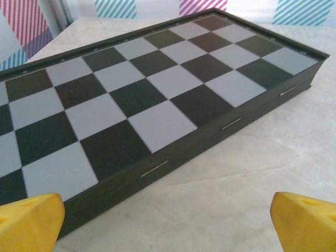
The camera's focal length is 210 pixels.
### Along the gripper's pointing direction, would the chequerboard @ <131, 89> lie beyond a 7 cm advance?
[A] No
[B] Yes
B

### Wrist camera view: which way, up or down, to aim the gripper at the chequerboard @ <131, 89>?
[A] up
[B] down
A

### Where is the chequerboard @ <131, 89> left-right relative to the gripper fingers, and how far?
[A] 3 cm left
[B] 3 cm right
A

